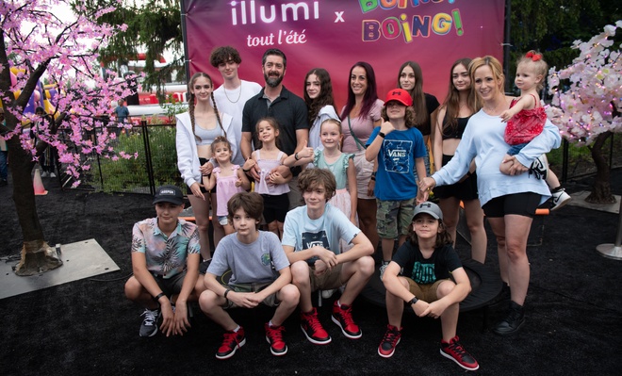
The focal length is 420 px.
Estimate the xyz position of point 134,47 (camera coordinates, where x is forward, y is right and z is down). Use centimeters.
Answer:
(1009, -422, -336)

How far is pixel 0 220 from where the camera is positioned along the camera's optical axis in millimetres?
6250

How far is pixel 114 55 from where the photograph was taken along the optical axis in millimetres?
10156

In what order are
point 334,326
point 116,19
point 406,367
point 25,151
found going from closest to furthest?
point 406,367 → point 334,326 → point 25,151 → point 116,19

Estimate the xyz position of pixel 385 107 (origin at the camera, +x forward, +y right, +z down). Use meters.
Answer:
(3.25, 0.58, -0.62)

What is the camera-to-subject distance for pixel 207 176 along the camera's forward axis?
364cm

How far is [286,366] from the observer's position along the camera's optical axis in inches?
102

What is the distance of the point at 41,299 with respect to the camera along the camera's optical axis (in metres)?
3.62

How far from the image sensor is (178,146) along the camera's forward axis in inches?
144

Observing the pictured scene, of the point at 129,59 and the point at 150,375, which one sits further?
the point at 129,59

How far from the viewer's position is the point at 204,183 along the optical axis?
11.9ft

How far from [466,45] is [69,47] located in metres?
4.04

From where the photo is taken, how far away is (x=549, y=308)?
3.20m

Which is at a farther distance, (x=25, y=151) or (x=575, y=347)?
(x=25, y=151)

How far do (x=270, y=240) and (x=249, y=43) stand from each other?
3076 millimetres

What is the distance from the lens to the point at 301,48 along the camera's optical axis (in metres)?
5.01

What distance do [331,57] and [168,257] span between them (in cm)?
314

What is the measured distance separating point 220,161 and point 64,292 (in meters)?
1.83

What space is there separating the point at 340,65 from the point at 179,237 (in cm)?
301

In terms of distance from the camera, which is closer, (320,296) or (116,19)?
(320,296)

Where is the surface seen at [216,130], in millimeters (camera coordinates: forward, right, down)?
(3689, -827, -502)

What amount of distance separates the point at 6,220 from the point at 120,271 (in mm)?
3364

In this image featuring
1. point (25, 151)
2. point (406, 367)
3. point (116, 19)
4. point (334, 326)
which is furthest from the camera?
point (116, 19)
